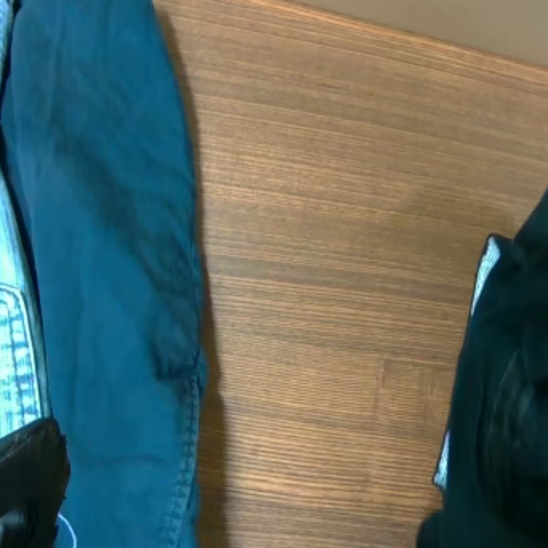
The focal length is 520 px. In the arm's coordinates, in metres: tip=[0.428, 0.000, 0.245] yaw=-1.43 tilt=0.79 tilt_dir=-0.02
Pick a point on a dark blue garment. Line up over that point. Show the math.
Dark blue garment: at (92, 140)
Where the gripper would land: (256, 434)
Gap right in the picture ≈ -0.115 m
Gap up in the picture ≈ 0.177 m
Picture right, in the arm's axes = (cos(yaw), sin(yaw)) = (cos(-1.43), sin(-1.43)) = (0.140, -0.990)
Picture up, in the arm's axes = (-sin(yaw), cos(yaw)) = (0.990, 0.140)
Move = gap right × picture right + gap up × picture up = -0.115 × (0.140, -0.990) + 0.177 × (0.990, 0.140) = (0.159, 0.139) m
New position = tip + move = (0.428, 0.000) + (0.159, 0.139) = (0.587, 0.139) m
Length of the move = √(0.159² + 0.139²) = 0.211 m
Lined up before moving (within 0.02 m)? 0.211 ≥ 0.02, so no
